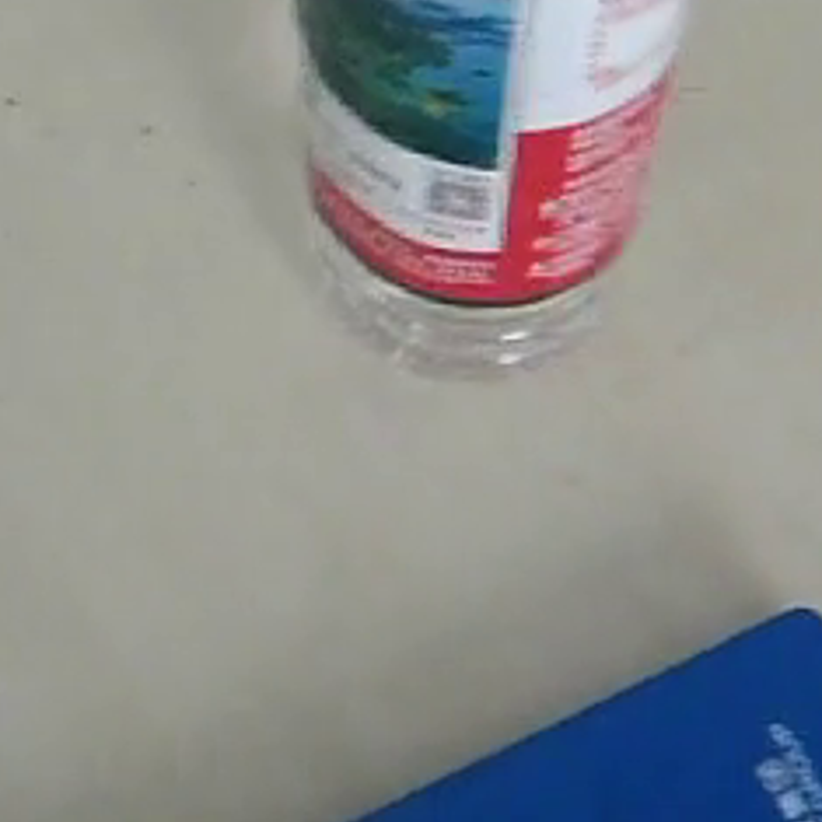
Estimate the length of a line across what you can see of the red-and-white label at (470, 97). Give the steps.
Physical size ≈ 5.4 cm
Edge pixels: (309, 76), (656, 123)
Size in the image = √((656 − 309)² + (123 − 76)²) = 350 px
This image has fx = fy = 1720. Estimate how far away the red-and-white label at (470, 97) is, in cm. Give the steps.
Depth = focal length × physical size / size in the image = 1720 × 5.4 / 350 = 26.5 cm
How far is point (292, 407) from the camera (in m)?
0.33
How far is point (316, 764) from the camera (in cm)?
29.2
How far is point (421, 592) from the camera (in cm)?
31.3
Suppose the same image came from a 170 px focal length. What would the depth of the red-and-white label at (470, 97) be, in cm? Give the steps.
Depth = focal length × physical size / size in the image = 170 × 5.4 / 350 = 2.6 cm
